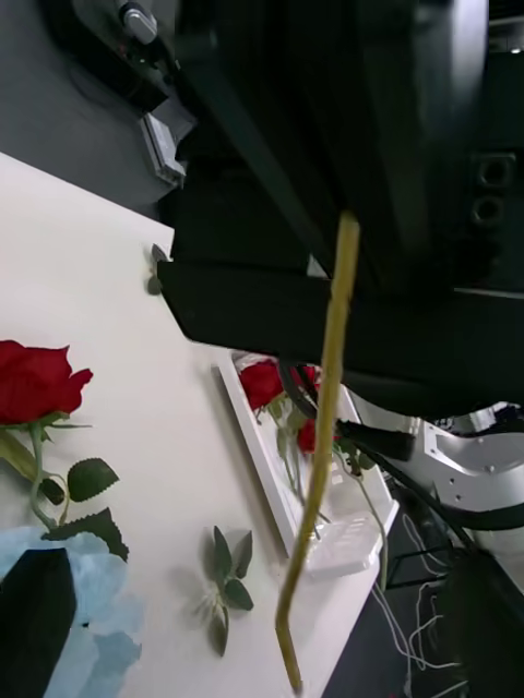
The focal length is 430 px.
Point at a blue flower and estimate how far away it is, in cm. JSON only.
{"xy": [98, 648], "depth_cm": 22.3}
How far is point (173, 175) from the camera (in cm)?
251.7
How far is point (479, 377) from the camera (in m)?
0.081
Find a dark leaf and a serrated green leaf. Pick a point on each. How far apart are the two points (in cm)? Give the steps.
Dark leaf: pixel (235, 592), depth ≈ 49.5 cm
Serrated green leaf: pixel (87, 478), depth ≈ 34.2 cm
Difference in the image plane ≈ 21.1 cm
Depth difference = 49.5 - 34.2 = 15.3 cm
Straight-line distance = √(difference in the image plane² + depth difference²) = √(21.1² + 15.3²) = 26.1 cm
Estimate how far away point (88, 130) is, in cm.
206.1
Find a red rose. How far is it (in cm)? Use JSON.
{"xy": [27, 384], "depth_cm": 32.0}
